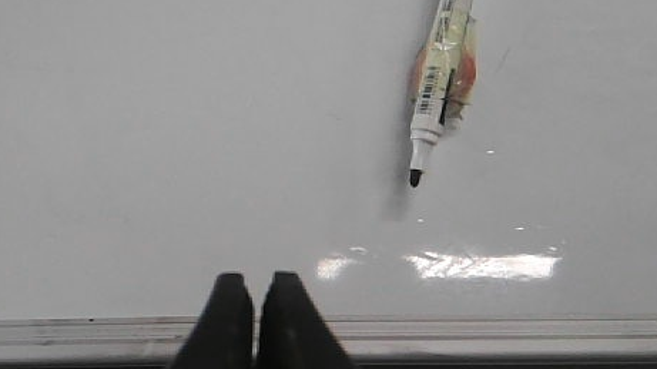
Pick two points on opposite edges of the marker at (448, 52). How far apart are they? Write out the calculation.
Physical span: about 2.4 cm
Edges: (422, 50), (472, 54)
Apparent span = sqrt((472 - 422)^2 + (54 - 50)^2) = 50 px
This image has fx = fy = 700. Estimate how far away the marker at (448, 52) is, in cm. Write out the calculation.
Depth = focal length * physical span / apparent span = 700 * 2.4 / 50 = 33.6 cm
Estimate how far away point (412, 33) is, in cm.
36.1
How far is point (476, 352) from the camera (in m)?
0.313
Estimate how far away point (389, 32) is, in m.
0.361
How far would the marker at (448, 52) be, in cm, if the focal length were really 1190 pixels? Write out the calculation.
Depth = focal length * physical span / apparent span = 1190 * 2.4 / 50 = 57.1 cm
